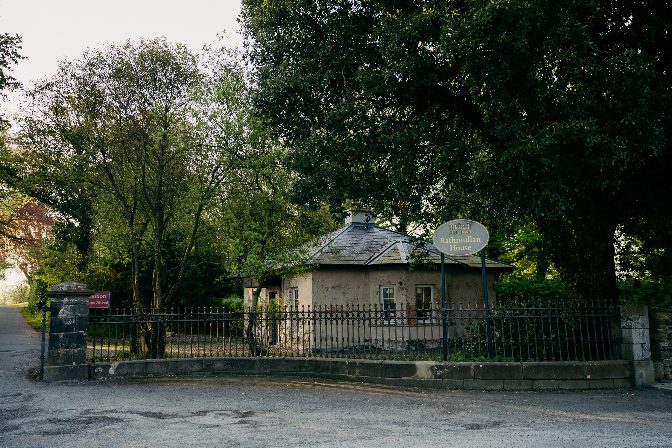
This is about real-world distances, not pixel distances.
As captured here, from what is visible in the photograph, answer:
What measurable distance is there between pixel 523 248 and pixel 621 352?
2006 cm

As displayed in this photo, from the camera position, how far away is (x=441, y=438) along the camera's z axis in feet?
18.0

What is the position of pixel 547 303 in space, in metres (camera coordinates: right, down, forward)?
(4.52, 1.71, 9.44)

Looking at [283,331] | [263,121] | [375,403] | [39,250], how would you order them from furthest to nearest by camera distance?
[39,250] → [283,331] → [263,121] → [375,403]

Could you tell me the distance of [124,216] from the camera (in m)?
16.3

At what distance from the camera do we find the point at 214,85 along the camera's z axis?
14.0 m

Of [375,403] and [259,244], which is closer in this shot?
[375,403]

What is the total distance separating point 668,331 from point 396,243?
32.8 feet

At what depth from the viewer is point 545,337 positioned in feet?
31.1

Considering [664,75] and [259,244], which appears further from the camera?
[259,244]

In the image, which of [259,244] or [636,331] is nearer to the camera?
[636,331]

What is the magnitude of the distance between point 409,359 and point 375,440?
420 cm

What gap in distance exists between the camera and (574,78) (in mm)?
8469

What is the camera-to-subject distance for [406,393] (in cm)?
834

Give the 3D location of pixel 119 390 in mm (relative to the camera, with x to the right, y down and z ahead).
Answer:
(-4114, 3164, 8383)

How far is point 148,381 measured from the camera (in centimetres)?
947

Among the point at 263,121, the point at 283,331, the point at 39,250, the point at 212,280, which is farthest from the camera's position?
the point at 212,280

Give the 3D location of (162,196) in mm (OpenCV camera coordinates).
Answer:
(-5977, -961, 15258)

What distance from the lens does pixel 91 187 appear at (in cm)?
1611

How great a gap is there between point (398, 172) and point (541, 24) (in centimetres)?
398

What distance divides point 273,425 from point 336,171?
247 inches

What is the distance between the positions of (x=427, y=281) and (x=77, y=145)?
1344 cm

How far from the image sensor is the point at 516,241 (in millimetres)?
27422
